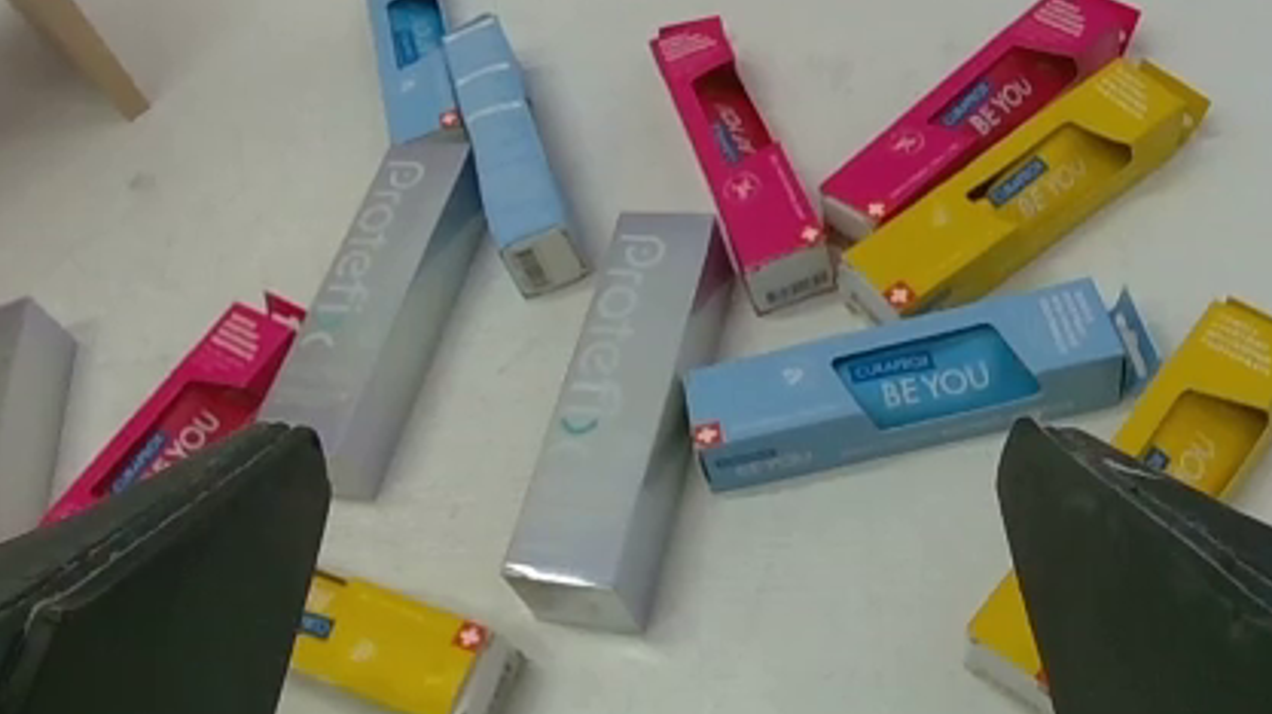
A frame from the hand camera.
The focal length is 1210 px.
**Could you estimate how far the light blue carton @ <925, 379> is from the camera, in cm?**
44.3

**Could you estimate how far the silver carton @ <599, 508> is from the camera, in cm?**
42.6

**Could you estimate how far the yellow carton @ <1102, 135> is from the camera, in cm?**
48.7

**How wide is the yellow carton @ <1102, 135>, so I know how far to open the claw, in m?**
0.045

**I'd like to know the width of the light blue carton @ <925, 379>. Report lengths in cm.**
4.7

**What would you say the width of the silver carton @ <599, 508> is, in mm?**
48

